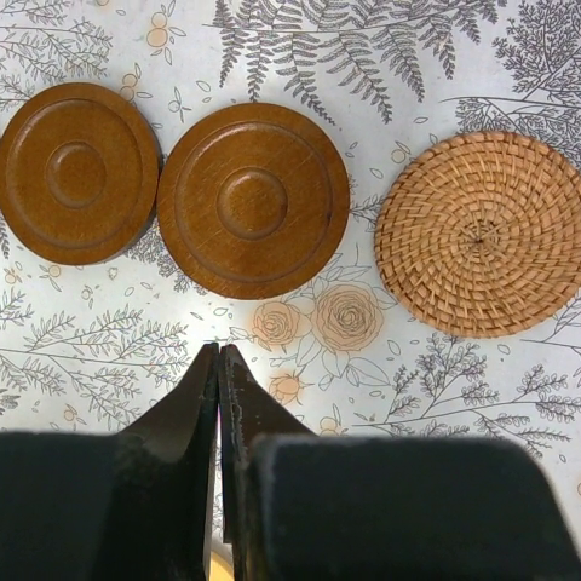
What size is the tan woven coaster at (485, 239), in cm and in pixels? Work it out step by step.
Physical size ≈ 10.5 cm
Edge pixels: (411, 310), (563, 159)
Size in the image = √((563 − 411)² + (310 − 159)²) = 214 px
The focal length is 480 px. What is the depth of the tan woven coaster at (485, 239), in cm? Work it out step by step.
Distance from the camera = focal length × physical size ÷ size in the image = 480 × 10.5 ÷ 214 = 23.6 cm
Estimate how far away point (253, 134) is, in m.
0.262
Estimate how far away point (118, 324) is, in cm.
30.2
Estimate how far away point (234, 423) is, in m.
0.085
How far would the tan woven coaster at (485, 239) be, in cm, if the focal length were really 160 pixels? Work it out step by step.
Distance from the camera = focal length × physical size ÷ size in the image = 160 × 10.5 ÷ 214 = 7.9 cm
